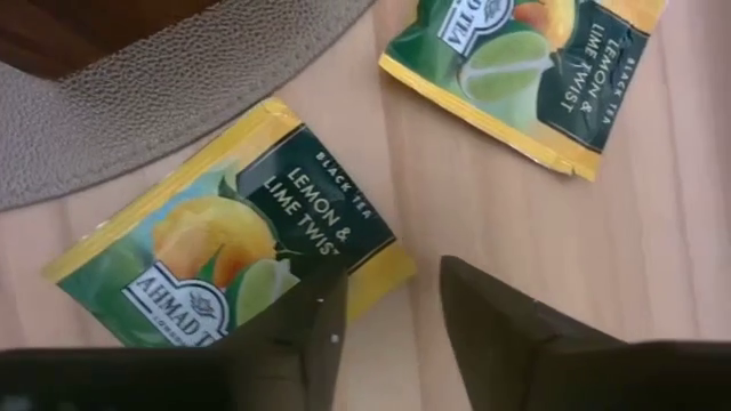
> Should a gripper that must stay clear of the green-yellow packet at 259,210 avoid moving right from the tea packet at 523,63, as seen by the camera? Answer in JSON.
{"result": "no"}
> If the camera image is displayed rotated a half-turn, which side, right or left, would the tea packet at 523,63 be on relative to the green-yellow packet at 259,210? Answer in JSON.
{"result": "left"}
